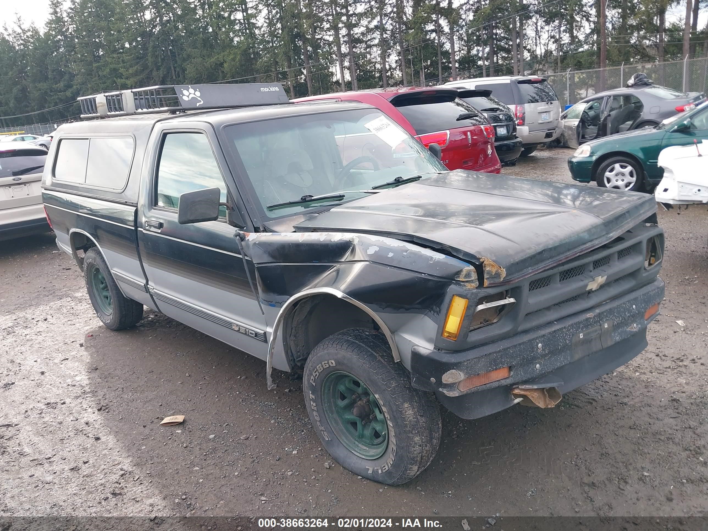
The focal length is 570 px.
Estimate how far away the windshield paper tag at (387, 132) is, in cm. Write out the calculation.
Endpoints: (371, 120), (401, 143)
Actual size ≈ 27.8 cm
Size in pixels = √((401 - 371)² + (143 - 120)²) = 38 px
Distance = focal length × actual size / size in pixels = 570 × 27.8 / 38 = 417.0 cm
